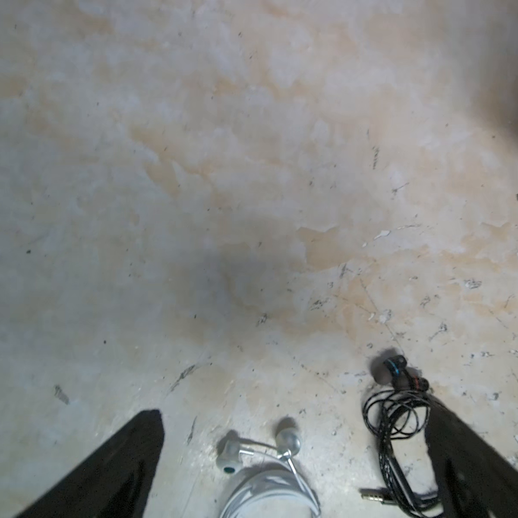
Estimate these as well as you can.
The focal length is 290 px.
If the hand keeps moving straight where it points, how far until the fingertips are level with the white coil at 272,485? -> 34 mm
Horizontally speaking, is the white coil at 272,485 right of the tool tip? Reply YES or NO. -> NO
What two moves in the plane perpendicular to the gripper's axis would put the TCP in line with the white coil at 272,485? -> left by 16 mm, down by 100 mm
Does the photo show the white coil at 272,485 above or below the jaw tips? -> below
